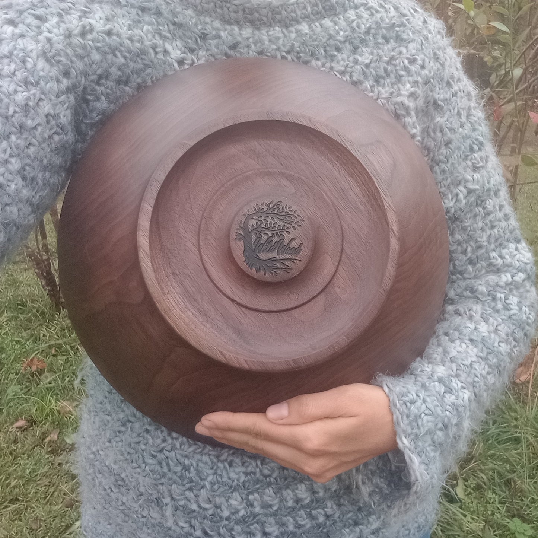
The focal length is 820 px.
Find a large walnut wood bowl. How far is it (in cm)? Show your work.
Position in the image: (249, 241)
Edge pixels: (61, 284), (440, 200)
Size in pixels = √((440 - 61)² + (284 - 200)²) = 388 px
Actual size ≈ 34.0 cm
Depth = focal length · actual size / size in pixels = 820 · 34.0 / 388 = 71.9 cm
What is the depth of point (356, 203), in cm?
72.0
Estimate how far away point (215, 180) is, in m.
0.719
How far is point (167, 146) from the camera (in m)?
0.703
